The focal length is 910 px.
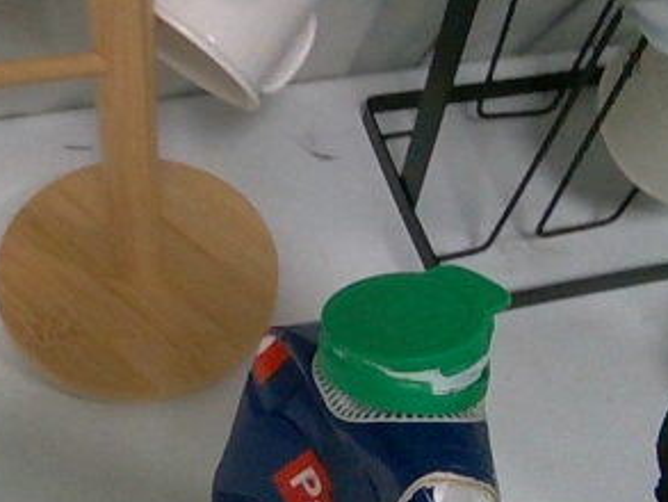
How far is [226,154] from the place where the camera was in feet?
1.492

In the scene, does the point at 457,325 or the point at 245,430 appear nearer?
the point at 457,325

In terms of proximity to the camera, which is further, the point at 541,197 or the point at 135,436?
the point at 541,197

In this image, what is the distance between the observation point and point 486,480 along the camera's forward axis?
0.505ft

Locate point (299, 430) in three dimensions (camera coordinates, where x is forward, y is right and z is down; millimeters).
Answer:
(210, -8, 41)

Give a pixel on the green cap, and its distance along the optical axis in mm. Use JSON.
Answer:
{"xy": [411, 336], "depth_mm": 163}

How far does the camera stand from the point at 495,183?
46.6cm

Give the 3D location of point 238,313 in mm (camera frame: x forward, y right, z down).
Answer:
(388, -41, 27)

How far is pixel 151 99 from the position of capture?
0.304 metres

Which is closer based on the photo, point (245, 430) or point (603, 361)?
point (245, 430)

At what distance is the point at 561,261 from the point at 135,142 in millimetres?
219

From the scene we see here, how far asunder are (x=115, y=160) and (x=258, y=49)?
6.6 cm

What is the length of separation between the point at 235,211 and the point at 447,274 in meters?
0.250

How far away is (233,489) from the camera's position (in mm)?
223

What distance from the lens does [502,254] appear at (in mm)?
438

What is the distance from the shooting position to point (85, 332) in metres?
0.371

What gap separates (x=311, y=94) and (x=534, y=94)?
12.0 centimetres

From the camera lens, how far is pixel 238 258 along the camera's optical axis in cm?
40.4
